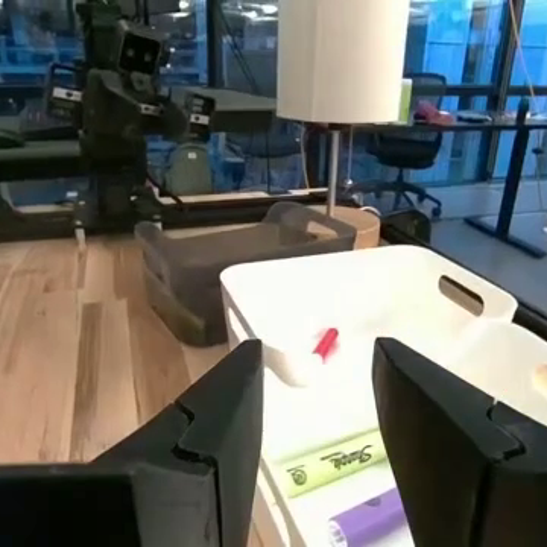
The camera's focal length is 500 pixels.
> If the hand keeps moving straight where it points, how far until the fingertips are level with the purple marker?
About 81 mm.
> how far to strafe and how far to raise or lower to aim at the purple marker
36 mm to the right / 133 mm down.
